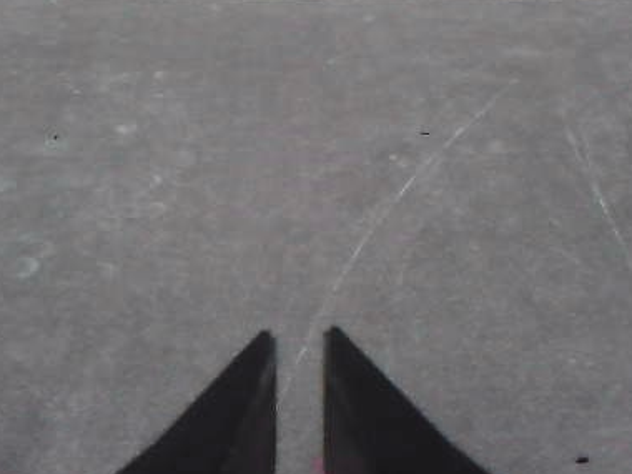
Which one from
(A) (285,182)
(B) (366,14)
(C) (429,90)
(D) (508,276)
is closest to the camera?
(D) (508,276)

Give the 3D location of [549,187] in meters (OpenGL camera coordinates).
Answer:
(0.130, 0.028, -0.420)

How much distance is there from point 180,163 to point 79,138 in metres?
0.07

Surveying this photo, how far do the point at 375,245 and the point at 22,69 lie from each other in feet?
1.01

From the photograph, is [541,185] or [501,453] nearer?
[501,453]

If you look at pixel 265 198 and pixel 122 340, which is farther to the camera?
pixel 265 198

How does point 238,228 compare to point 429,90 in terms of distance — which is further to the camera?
point 429,90

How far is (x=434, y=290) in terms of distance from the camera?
34.2cm

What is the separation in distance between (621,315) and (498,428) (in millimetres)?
93

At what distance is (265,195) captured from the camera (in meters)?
0.40

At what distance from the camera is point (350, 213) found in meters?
0.39

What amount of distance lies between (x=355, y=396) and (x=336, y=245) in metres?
0.27

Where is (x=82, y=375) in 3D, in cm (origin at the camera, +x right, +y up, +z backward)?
(-9.0, -5.3, -29.1)

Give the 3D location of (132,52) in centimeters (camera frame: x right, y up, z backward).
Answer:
(-13.9, 13.9, -55.4)

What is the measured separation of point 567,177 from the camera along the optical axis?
430 millimetres

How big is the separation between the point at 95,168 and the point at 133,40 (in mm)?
198

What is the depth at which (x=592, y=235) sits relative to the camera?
384 mm

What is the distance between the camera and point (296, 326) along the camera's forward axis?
0.32 metres

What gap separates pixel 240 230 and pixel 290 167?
68 mm

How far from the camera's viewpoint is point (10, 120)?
0.46 metres

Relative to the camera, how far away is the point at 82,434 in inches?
10.58

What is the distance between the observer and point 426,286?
0.34m

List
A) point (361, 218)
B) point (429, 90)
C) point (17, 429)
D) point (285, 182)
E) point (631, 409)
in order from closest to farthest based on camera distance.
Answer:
point (17, 429) → point (631, 409) → point (361, 218) → point (285, 182) → point (429, 90)
